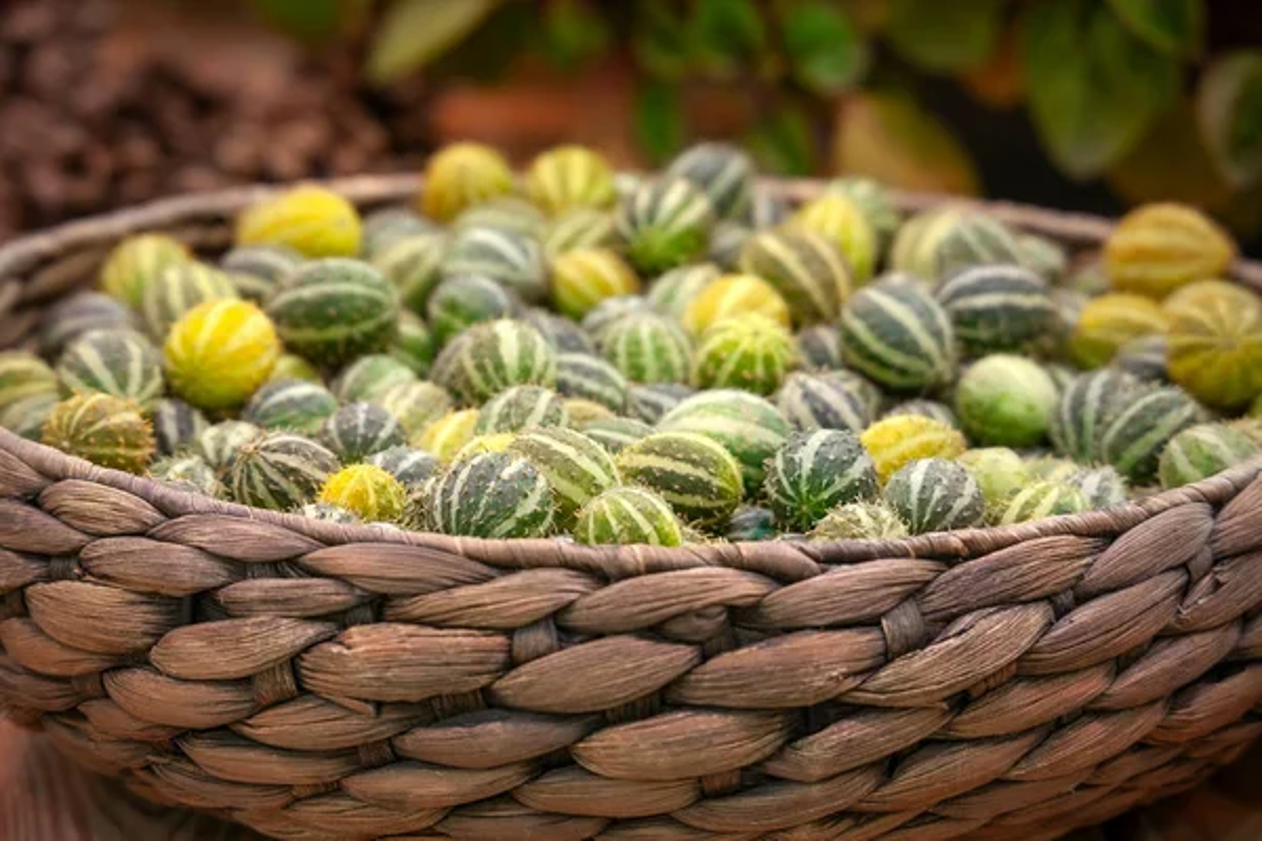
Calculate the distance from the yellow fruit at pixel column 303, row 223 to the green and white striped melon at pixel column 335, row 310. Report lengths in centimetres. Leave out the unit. 6.7
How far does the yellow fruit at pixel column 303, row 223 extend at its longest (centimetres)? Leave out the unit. 4.2
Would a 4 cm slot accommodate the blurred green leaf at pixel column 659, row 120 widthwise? Yes
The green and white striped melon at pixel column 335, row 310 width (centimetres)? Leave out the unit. 4.2
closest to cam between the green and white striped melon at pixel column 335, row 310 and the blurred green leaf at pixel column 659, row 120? green and white striped melon
